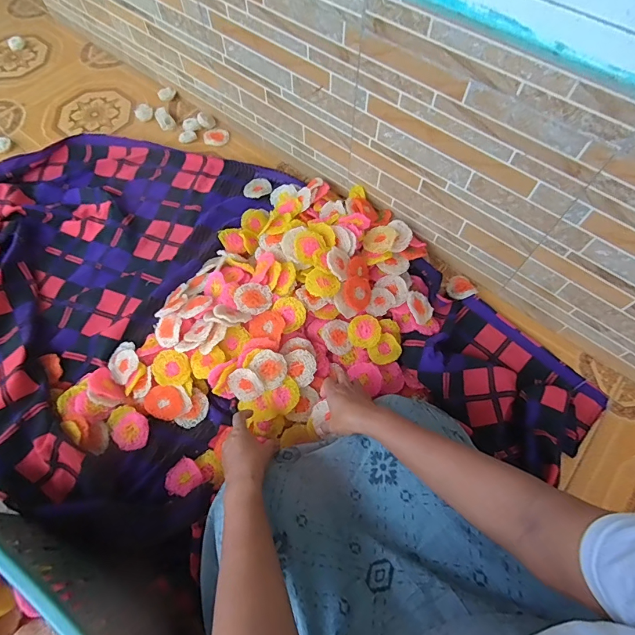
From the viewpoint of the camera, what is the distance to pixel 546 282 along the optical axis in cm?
70.0

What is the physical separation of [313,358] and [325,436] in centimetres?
13.7

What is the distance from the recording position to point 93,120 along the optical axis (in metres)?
1.030

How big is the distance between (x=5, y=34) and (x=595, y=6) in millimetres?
1519

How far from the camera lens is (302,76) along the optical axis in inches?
29.26

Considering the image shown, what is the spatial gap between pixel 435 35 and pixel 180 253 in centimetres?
60.7

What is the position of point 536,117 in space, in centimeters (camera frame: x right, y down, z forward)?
(28.8, -26.3, 52.1)

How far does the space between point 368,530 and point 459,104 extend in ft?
1.998

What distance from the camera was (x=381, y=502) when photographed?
0.537 m

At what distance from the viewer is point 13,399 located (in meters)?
0.678

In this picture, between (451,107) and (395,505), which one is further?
(451,107)

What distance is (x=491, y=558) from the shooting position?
447mm

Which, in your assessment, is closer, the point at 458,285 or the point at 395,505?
the point at 395,505

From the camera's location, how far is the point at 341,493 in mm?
562

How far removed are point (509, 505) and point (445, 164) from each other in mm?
522

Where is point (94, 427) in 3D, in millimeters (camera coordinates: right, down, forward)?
(-388, 191, 690)

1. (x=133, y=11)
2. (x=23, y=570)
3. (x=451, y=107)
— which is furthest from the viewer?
(x=133, y=11)

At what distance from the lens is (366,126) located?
72.5cm

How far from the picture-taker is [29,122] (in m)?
1.022

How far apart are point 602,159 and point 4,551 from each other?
84.4 centimetres

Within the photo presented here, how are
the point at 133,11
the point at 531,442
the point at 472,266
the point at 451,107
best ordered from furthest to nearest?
the point at 133,11, the point at 472,266, the point at 531,442, the point at 451,107

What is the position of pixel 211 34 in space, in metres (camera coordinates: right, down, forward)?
(-0.219, -0.585, 0.821)

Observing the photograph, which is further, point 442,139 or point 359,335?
point 359,335
